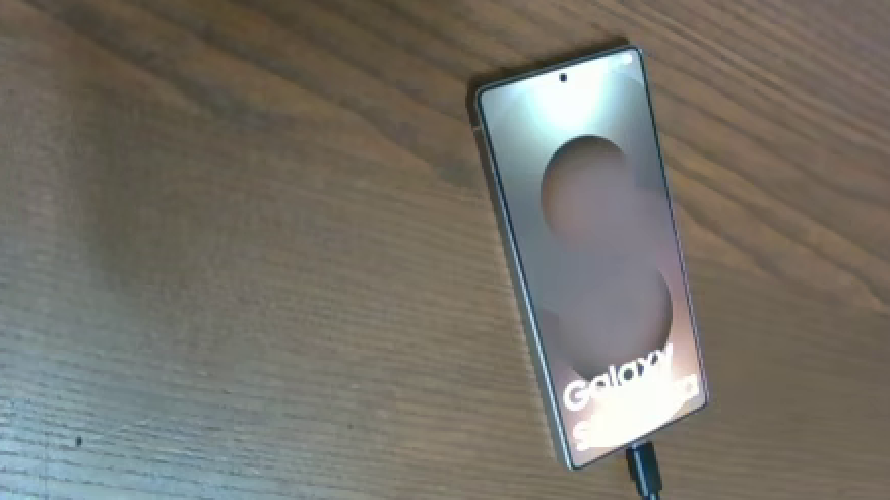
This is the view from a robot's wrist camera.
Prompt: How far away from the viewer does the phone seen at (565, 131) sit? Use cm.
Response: 25.5 centimetres.

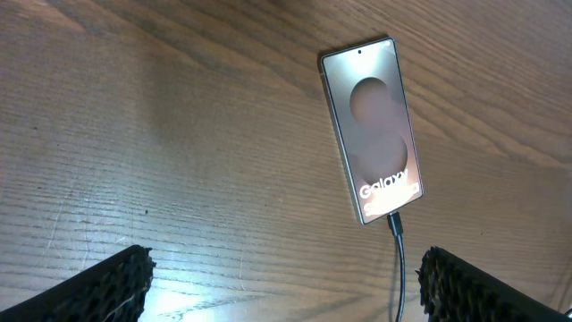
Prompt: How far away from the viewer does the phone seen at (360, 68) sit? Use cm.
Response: 25.4 centimetres.

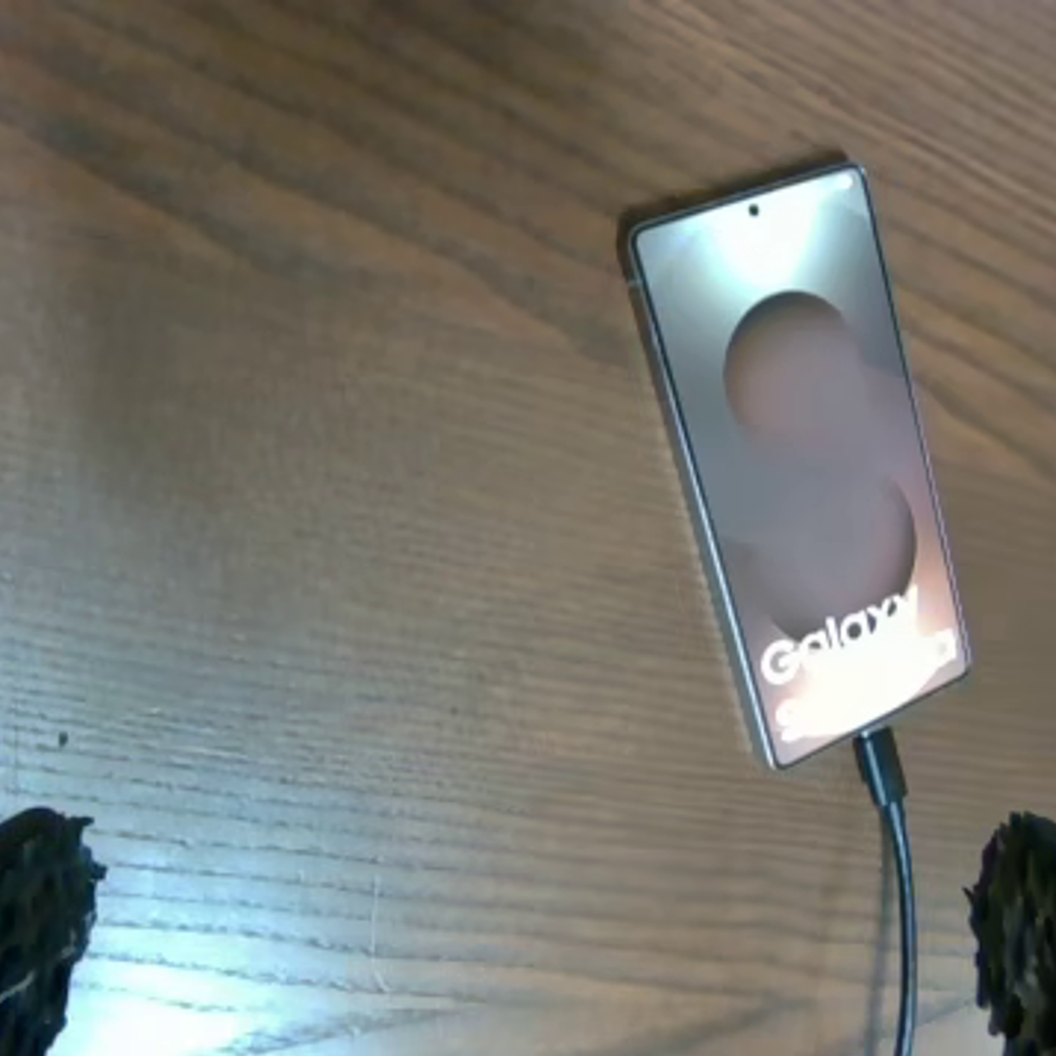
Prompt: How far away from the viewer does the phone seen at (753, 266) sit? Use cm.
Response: 25.9 centimetres.

